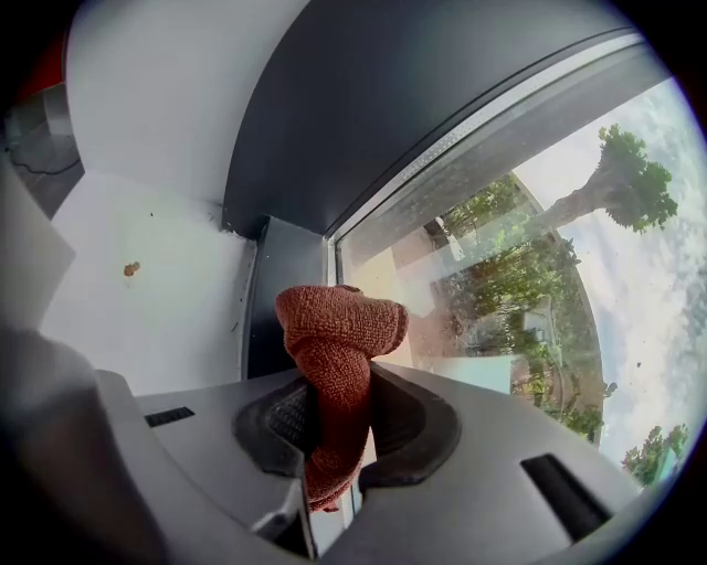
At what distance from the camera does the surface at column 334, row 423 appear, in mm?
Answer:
The distance between the lens and the surface at column 334, row 423 is 70 mm.
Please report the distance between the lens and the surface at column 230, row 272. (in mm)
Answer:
The surface at column 230, row 272 sits 160 mm from the camera.
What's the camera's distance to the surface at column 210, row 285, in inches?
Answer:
The camera is separated from the surface at column 210, row 285 by 5.6 in.
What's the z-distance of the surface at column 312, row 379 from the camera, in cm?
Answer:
The camera is separated from the surface at column 312, row 379 by 7.4 cm.
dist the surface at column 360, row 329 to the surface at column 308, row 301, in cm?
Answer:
The vector from the surface at column 360, row 329 to the surface at column 308, row 301 has a length of 2.9 cm.
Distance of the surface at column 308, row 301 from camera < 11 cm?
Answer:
yes
